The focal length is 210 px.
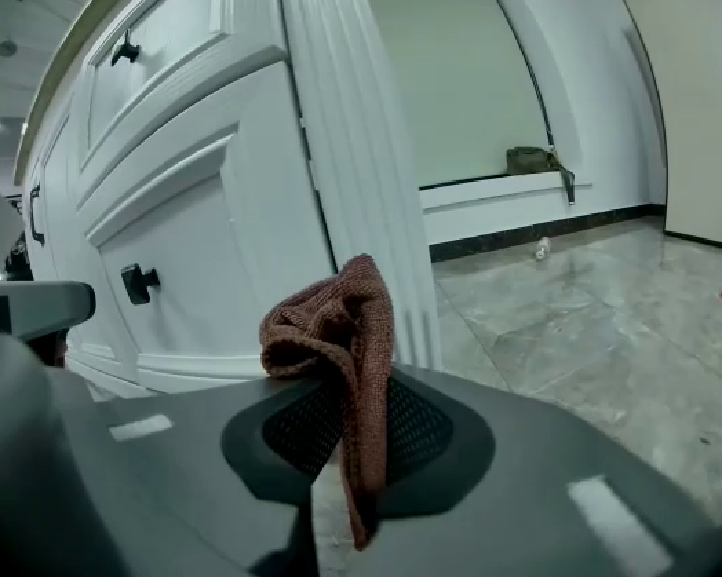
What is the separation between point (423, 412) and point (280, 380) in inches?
2.25

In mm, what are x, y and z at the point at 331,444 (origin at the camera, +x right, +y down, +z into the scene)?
(-15, 76, 90)

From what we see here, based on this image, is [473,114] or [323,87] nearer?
[323,87]

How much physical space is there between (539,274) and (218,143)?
960 millimetres

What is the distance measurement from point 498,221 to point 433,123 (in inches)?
26.47

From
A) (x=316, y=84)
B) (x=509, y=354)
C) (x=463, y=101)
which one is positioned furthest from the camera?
(x=463, y=101)

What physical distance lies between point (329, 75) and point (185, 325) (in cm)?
19.4

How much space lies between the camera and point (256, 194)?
0.095 metres

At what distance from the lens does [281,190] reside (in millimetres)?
94

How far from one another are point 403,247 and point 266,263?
0.075 meters

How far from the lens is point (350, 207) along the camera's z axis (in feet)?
0.313

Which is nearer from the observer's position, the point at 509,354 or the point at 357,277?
the point at 357,277

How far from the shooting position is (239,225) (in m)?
0.103

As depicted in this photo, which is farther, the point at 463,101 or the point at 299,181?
the point at 463,101

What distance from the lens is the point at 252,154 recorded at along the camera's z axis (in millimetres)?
87

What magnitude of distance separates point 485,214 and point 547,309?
2.060ft

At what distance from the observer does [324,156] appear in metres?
0.086

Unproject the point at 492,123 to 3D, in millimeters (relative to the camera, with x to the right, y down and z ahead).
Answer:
(790, -967, 874)

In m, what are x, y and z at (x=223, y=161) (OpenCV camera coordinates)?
(-0.076, -0.067, 0.089)

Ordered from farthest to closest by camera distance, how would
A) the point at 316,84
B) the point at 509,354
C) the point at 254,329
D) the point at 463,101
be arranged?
1. the point at 463,101
2. the point at 509,354
3. the point at 254,329
4. the point at 316,84

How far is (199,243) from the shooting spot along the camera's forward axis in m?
0.111

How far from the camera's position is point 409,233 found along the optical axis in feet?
0.325

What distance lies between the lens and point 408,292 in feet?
0.363
